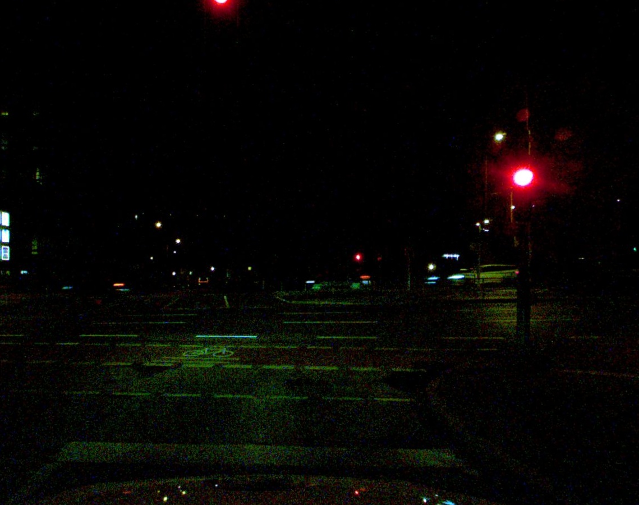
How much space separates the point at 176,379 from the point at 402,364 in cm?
397

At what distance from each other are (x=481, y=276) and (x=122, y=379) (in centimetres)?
3265

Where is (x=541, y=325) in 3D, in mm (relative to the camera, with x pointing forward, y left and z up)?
(16088, -6037, -2020)

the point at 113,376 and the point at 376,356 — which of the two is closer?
the point at 113,376

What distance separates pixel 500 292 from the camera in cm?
3021

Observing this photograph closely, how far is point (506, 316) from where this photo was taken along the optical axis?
1858cm

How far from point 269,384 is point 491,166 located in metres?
48.2

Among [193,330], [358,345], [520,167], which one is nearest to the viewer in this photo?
[520,167]

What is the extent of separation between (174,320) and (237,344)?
625cm

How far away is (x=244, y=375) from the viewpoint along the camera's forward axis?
8.27 metres

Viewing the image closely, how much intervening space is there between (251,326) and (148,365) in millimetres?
7008

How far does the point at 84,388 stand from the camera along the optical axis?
6937mm

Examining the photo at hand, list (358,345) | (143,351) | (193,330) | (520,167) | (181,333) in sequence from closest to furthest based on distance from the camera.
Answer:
1. (520,167)
2. (143,351)
3. (358,345)
4. (181,333)
5. (193,330)

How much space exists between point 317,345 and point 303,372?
3.12m

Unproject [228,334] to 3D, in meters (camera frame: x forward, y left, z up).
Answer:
(13.49, 2.32, -2.05)

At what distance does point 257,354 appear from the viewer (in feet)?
33.8

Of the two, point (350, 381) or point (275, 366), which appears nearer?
point (350, 381)

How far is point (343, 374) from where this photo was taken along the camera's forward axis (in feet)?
27.8

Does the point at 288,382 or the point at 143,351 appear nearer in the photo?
the point at 288,382

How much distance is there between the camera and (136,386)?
7.19m

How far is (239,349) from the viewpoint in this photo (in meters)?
10.8

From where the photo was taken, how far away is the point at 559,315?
18.8 metres

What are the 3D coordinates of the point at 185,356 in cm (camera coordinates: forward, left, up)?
(983, 250, -191)
